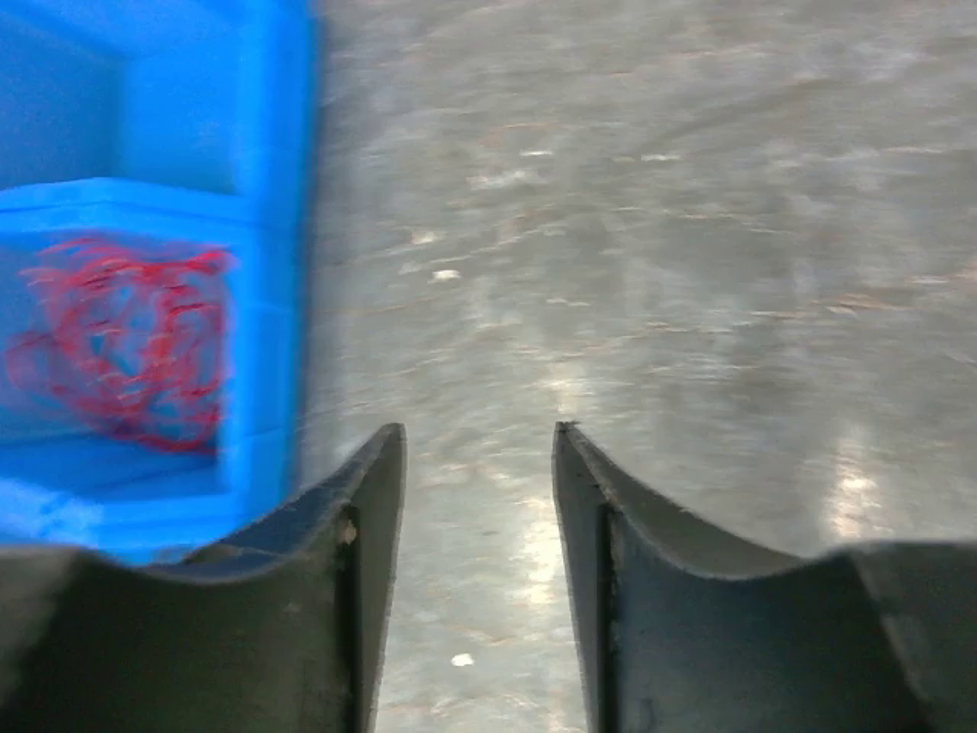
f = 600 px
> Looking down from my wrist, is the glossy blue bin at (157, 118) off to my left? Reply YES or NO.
YES
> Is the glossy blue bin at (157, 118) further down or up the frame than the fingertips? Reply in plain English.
In the frame, the glossy blue bin at (157, 118) appears further up.
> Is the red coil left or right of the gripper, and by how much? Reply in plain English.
Roughly 262 millimeters left for the red coil.
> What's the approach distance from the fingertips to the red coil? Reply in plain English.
That'd be 208 millimeters.
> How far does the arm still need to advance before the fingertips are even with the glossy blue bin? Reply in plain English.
It's 329 millimeters.
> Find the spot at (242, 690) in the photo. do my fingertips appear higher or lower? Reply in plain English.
The fingertips are higher in the photo.
